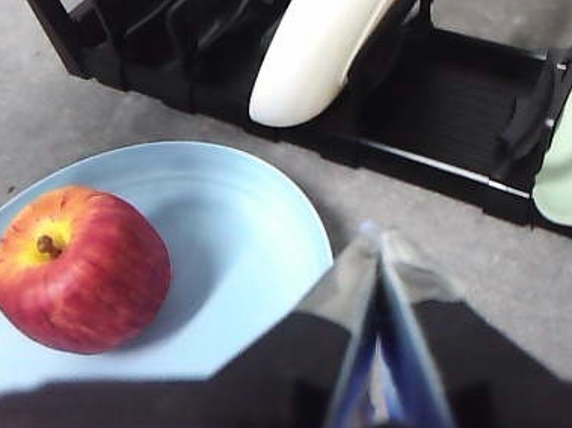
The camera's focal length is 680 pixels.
Query: how far away is the plate located at [245, 238] from the apple located at [82, 262]
I need it in cm.
Result: 9.1 cm
Query: Edge to edge, how wide is the apple in cm?
Result: 7.5 cm
Query: For this image, determine the depth of the apple. I need it in cm.
Result: 28.2 cm
